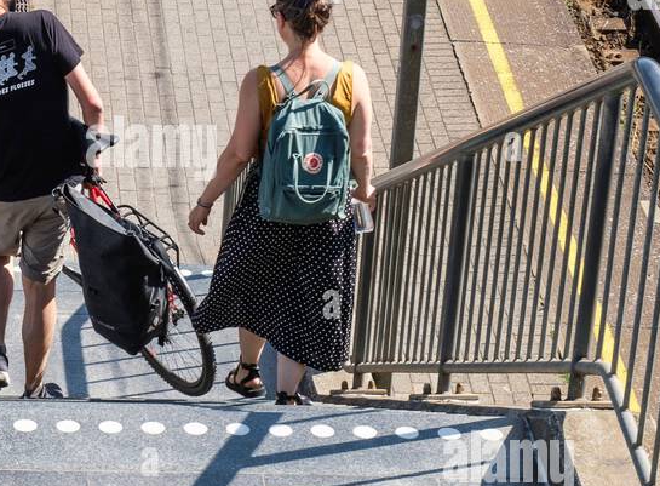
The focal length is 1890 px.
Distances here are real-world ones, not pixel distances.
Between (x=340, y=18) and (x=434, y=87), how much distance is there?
3.03 ft

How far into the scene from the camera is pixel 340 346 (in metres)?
6.84

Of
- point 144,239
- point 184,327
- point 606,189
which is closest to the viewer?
point 606,189

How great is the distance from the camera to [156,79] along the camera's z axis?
11.9 meters

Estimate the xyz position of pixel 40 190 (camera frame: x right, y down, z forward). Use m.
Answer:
(-1.09, -0.20, 7.06)

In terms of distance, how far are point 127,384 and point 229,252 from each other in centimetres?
190

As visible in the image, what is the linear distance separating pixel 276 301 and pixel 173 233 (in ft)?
13.4

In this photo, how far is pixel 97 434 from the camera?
229 inches

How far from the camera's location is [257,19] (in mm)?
12600

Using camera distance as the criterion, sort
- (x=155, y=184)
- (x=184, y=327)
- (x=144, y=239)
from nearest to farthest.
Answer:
(x=144, y=239), (x=184, y=327), (x=155, y=184)

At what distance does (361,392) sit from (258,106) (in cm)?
254

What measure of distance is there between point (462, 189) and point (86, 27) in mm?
5671

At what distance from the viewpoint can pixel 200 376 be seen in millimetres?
8005

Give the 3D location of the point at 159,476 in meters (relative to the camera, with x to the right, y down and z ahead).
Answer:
(-0.49, 0.67, 5.45)

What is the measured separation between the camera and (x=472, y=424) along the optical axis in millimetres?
5841

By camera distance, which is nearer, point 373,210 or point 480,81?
point 373,210

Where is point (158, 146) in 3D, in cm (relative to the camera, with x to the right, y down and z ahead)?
(-104, -58, 1137)

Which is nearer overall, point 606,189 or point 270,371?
point 606,189

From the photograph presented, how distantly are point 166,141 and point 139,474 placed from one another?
611 cm

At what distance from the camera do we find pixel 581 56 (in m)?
12.6

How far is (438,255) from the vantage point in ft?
25.6

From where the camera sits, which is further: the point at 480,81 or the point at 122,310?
the point at 480,81

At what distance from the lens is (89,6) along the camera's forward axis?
41.1 feet
